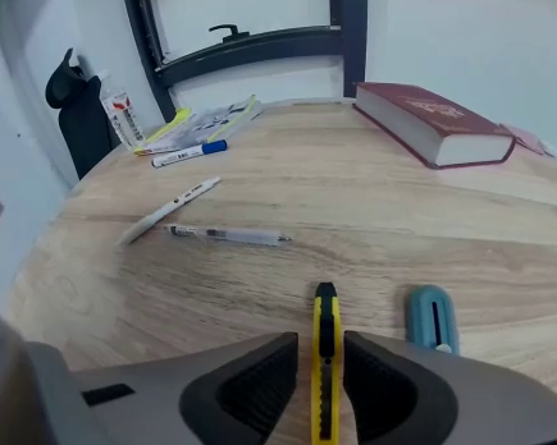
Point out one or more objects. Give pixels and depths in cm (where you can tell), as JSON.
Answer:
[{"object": "yellow utility knife", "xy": [325, 377], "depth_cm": 8.9}, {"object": "clear pen", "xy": [229, 234]}, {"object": "blue cutter", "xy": [432, 320], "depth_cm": 8.0}, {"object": "tabletop", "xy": [492, 232], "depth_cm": 11.4}]

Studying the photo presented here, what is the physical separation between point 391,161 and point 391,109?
107 millimetres

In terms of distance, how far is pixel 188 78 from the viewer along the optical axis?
0.800 meters

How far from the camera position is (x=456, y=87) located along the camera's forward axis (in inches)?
18.58

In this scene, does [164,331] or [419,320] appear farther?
[164,331]

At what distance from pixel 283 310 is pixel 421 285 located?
0.327ft

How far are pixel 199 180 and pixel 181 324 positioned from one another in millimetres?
189

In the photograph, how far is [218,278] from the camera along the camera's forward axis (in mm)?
152

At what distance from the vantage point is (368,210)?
165 mm

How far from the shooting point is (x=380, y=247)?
0.448ft

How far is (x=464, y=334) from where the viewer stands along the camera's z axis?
0.076 m

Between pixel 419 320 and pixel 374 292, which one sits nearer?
pixel 419 320

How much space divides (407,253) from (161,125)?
0.767m

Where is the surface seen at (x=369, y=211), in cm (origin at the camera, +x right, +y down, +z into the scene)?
(8.3, -1.1, 16.4)

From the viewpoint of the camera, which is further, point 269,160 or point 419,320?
point 269,160

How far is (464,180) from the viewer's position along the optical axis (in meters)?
0.165

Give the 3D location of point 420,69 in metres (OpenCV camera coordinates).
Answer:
(0.494, -0.598, 0.496)

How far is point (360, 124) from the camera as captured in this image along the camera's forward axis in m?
0.302
